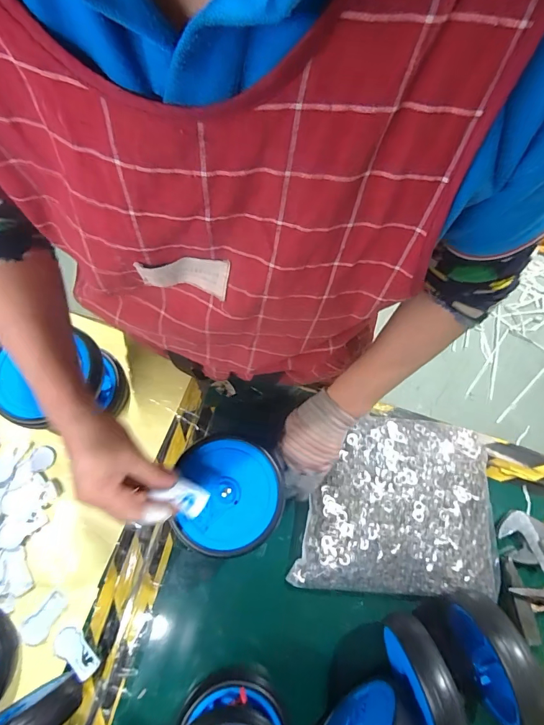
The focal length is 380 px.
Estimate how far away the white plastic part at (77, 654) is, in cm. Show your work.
Edges: (58, 633), (95, 671)
Actual span ≈ 6.6 cm
Span in pixels = √((95 - 58)² + (671 - 633)²) = 53 px
Distance = focal length · actual span / span in pixels = 380 · 6.6 / 53 = 47.3 cm
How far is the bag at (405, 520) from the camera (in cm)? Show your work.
Edges: (285, 577), (499, 577)
Actual span ≈ 28.9 cm
Span in pixels = 499 - 285 = 214 px
Distance = focal length · actual span / span in pixels = 380 · 28.9 / 214 = 51.3 cm
